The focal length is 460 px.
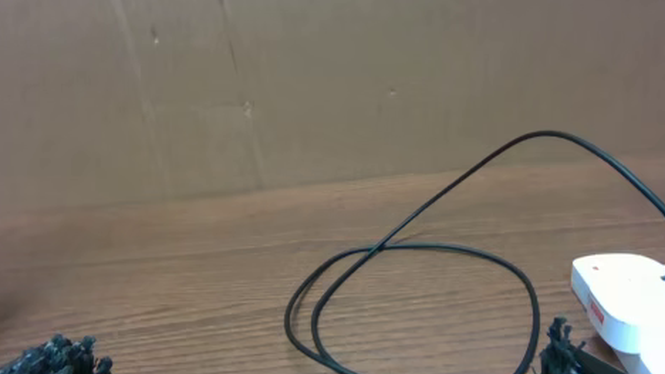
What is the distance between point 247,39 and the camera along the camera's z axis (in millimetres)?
581

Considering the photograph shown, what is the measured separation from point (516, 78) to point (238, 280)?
407 millimetres

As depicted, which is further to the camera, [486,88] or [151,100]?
[151,100]

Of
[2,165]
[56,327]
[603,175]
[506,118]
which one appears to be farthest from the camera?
[2,165]

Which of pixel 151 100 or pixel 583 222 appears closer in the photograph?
pixel 583 222

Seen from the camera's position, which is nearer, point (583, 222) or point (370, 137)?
point (583, 222)

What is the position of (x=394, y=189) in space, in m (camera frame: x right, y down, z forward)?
(0.078, 0.004, 0.589)

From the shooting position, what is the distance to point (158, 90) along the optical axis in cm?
61.7

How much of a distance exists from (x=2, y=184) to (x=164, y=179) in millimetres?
269

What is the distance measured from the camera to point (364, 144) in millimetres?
622

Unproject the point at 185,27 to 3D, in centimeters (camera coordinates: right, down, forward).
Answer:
(-18.7, -20.2, 58.1)

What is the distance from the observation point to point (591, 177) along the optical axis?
0.541 m

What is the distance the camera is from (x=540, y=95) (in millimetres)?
578

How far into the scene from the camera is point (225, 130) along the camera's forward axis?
632mm

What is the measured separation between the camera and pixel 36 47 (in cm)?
60.7

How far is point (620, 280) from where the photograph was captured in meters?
0.314

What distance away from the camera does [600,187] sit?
517 mm

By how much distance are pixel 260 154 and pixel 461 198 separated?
0.274m

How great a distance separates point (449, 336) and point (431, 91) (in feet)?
1.102

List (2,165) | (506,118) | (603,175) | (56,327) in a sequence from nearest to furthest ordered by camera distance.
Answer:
1. (56,327)
2. (603,175)
3. (506,118)
4. (2,165)

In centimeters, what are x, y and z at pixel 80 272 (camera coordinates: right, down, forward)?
(-29.2, 9.9, 52.1)

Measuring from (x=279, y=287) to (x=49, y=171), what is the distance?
466mm

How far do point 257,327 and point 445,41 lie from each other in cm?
39.5
